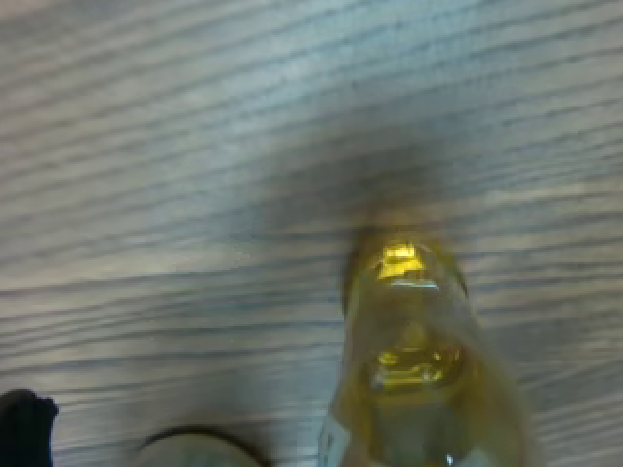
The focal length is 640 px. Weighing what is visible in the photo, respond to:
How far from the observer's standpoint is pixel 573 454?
244 mm

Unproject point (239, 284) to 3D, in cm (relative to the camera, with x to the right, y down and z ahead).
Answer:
(-2.6, 1.9, 24.6)

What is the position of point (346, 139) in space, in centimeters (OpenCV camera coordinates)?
(1.3, -3.5, 23.3)

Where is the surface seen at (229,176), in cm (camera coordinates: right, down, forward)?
(-3.0, -2.1, 23.9)

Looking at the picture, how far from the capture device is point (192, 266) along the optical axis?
24.6 cm

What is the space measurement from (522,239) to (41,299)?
0.183 m

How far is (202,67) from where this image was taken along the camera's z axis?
233 mm

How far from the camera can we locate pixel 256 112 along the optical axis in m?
0.234

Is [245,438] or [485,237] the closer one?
[485,237]

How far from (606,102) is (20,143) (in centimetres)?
21.7

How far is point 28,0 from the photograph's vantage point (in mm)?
236

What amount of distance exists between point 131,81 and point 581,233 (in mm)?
176

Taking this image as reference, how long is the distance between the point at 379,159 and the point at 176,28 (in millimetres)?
88

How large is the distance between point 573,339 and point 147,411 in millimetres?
167

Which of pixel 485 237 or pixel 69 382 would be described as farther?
pixel 69 382

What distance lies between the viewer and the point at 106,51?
23.6 cm

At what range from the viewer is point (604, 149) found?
223 mm

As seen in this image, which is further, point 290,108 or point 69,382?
point 69,382

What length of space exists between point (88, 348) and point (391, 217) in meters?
0.126

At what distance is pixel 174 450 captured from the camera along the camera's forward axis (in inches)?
9.61

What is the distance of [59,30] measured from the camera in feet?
0.775
